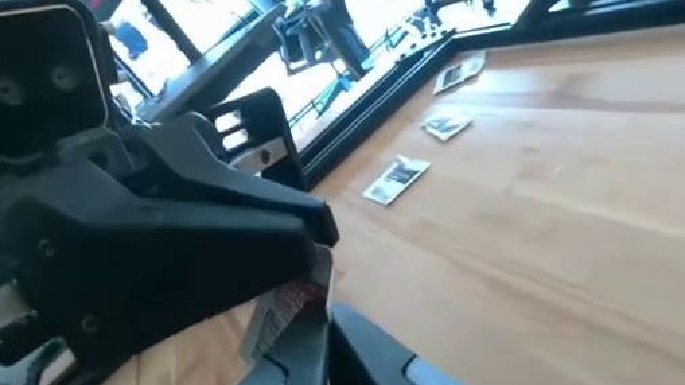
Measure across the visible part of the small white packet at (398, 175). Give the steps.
Physical size ≈ 5.7 cm
Edge pixels: (374, 200), (415, 159)
Size in the image = sqrt((415 - 374)^2 + (200 - 159)^2) = 58 px
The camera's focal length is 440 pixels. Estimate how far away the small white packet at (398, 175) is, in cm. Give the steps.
Distance from the camera = focal length * physical size / size in the image = 440 * 5.7 / 58 = 43.2 cm
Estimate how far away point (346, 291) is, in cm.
34.8
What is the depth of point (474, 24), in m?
0.518
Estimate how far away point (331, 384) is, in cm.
9.2
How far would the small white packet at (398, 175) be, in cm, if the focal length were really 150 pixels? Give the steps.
Distance from the camera = focal length * physical size / size in the image = 150 * 5.7 / 58 = 14.7 cm
